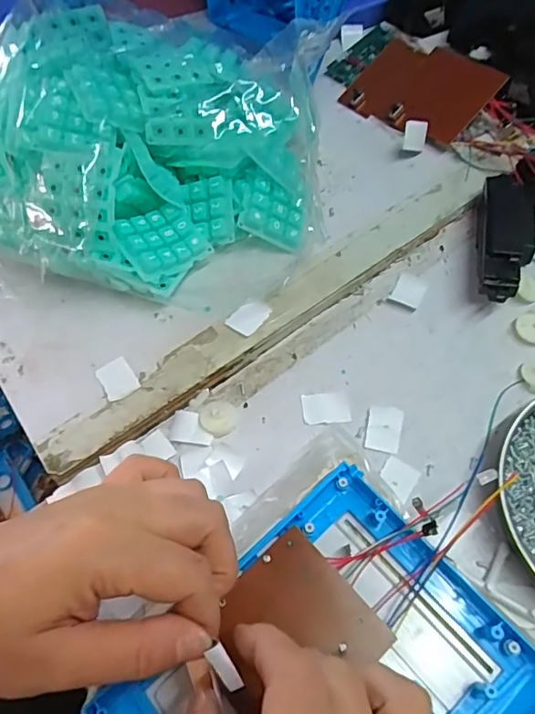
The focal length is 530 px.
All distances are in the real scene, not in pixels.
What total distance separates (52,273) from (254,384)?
0.156m

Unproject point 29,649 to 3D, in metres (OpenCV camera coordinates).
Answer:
(-0.085, 0.105, 0.189)

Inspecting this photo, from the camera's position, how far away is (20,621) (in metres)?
0.190

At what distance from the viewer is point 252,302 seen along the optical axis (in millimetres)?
361

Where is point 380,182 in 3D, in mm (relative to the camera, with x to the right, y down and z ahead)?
(88, -136, 411)

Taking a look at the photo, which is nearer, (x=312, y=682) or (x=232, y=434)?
(x=312, y=682)

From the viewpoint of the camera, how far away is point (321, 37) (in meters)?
0.373

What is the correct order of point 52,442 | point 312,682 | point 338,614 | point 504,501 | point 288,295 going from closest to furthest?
point 312,682 → point 338,614 → point 504,501 → point 52,442 → point 288,295

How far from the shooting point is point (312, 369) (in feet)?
1.147

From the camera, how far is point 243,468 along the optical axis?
12.44 inches

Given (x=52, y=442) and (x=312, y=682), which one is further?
(x=52, y=442)

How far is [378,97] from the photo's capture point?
0.444 metres

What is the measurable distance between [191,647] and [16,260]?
0.884 ft

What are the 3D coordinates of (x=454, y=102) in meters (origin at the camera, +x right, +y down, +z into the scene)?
(0.145, -0.197, 0.410)

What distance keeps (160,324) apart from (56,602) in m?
0.201

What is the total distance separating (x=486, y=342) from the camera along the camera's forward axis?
0.353 metres

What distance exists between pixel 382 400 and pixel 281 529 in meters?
0.115

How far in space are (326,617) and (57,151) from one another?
308 mm

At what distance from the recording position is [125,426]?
32.3 centimetres

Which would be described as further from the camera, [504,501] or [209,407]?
[209,407]

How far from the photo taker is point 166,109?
360mm

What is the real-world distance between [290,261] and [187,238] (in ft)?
0.242

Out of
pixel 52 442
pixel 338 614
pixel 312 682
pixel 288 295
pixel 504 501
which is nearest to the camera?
pixel 312 682
